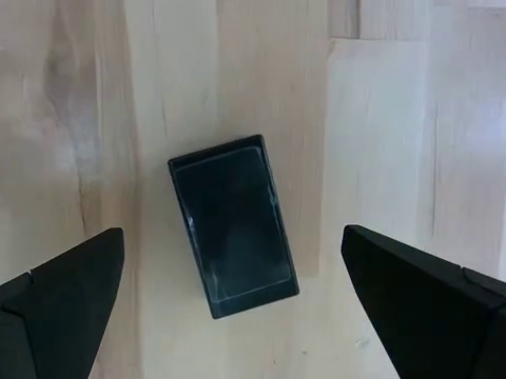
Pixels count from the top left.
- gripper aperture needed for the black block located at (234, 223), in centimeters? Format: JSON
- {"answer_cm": 3.3}
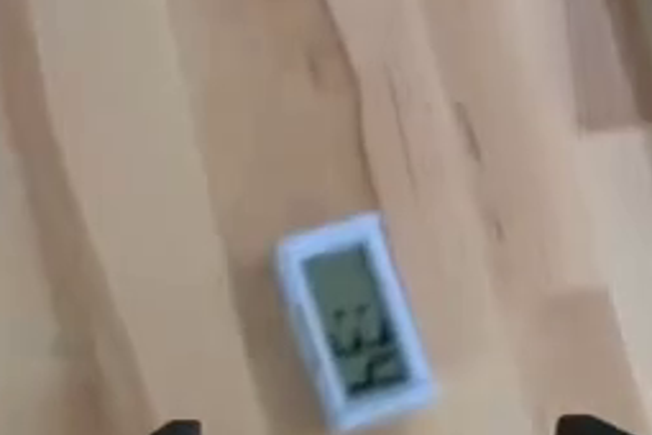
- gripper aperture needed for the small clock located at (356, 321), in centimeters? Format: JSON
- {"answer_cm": 3.6}
